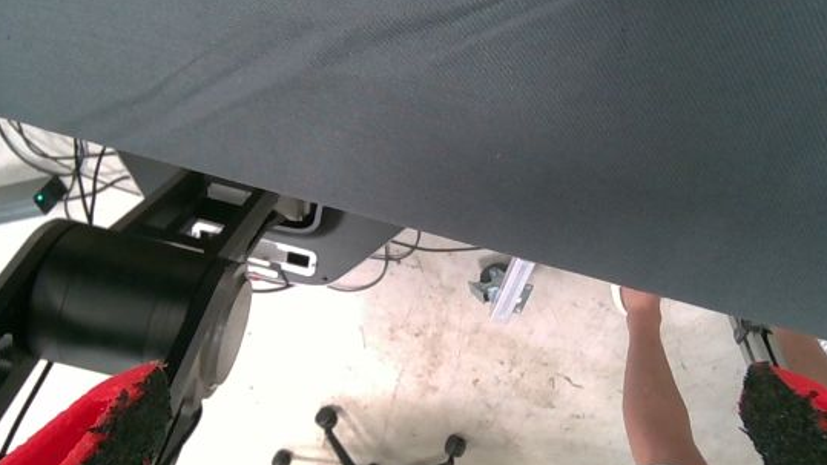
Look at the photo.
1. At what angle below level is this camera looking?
Roughly 51°
